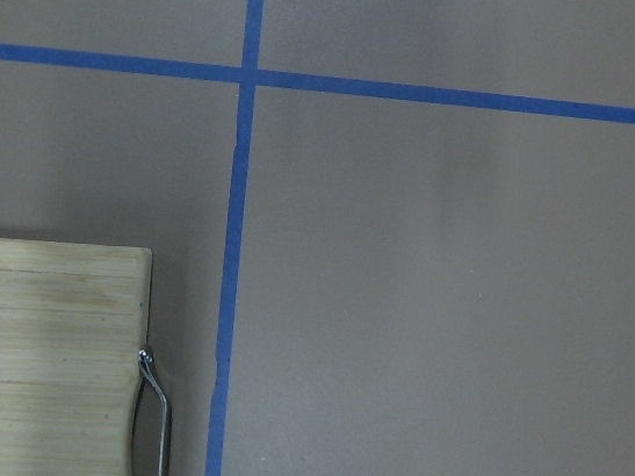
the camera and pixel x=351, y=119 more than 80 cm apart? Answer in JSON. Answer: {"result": false}
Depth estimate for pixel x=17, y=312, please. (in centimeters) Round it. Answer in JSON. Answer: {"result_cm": 33}
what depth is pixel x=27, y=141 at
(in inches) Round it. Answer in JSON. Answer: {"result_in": 14}
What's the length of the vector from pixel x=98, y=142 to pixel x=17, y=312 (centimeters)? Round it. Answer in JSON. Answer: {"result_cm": 12}
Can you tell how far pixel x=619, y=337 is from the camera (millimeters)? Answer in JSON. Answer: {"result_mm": 355}
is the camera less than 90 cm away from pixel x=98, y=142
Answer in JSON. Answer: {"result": true}
